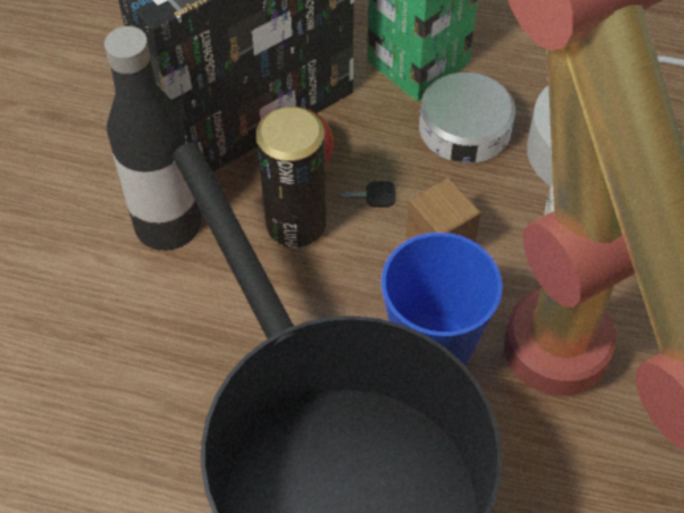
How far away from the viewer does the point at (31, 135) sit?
103.8 cm
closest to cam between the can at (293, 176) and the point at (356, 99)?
The can at (293, 176)
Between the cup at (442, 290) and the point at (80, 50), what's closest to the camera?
The cup at (442, 290)
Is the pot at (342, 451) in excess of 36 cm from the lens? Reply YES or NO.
YES
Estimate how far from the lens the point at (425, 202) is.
92.5 cm
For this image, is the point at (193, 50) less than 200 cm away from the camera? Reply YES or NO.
YES
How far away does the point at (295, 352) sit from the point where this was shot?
82.5 cm
